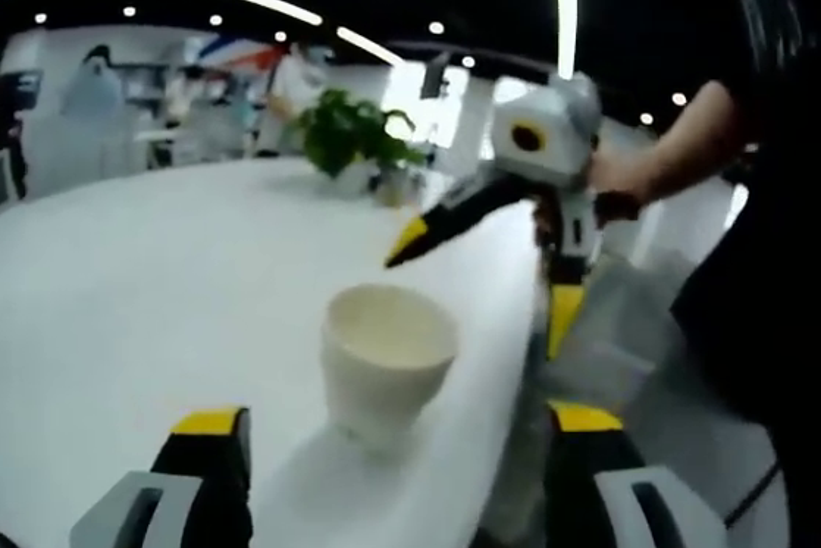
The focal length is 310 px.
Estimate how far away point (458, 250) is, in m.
0.636
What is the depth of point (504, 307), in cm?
44.4
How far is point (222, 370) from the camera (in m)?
0.235
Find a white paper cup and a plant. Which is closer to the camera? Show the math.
White paper cup: at (389, 337), depth ≈ 17.8 cm
Plant: at (344, 131), depth ≈ 72.4 cm
Comparison: 17.8 < 72.4
Closer to the camera: white paper cup
